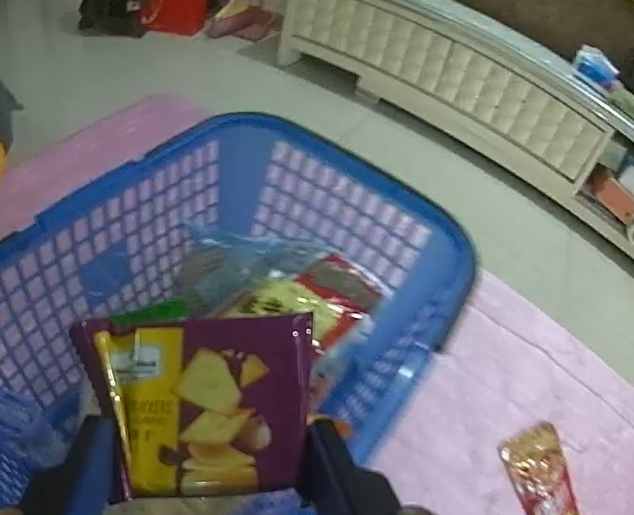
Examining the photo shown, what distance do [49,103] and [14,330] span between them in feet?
4.291

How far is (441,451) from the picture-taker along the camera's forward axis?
302mm

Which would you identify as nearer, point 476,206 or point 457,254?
point 457,254

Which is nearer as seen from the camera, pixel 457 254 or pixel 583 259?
pixel 457 254

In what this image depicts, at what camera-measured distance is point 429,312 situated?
219 mm

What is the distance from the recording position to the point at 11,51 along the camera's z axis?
142.1 centimetres

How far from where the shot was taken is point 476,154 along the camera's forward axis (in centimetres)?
148.4

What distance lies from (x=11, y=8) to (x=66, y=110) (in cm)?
122.0

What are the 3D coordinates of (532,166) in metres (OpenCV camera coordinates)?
(0.694, -0.294, 1.375)

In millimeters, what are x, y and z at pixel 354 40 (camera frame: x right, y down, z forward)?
(150, -706, 1437)

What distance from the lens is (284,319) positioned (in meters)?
0.123

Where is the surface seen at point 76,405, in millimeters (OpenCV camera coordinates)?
(-144, 90, 250)

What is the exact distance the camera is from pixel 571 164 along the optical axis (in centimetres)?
130.7

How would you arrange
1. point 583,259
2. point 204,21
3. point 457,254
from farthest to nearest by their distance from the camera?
point 204,21 > point 583,259 > point 457,254

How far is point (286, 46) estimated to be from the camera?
156.9cm

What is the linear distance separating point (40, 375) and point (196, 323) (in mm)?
163

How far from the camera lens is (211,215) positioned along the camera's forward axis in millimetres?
306

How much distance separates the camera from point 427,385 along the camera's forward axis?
0.335 m

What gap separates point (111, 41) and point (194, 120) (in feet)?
4.635

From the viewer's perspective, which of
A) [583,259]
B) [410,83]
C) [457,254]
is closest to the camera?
[457,254]

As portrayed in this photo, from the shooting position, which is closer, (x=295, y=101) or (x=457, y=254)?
(x=457, y=254)

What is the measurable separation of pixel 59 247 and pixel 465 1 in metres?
1.721

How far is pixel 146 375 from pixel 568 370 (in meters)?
0.397
